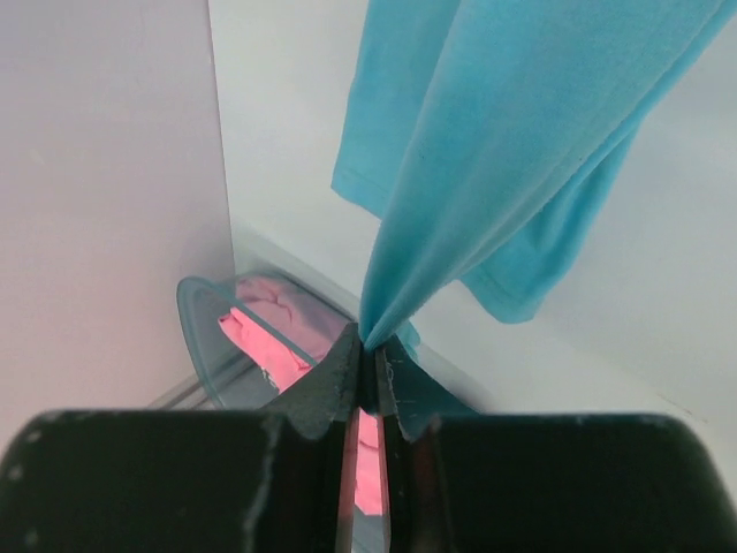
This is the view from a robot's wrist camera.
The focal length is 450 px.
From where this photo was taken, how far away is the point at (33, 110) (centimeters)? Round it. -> around 27 cm
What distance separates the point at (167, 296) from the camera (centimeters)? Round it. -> around 44 cm
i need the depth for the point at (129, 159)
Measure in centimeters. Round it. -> around 33 cm
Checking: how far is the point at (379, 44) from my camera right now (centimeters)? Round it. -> around 24 cm
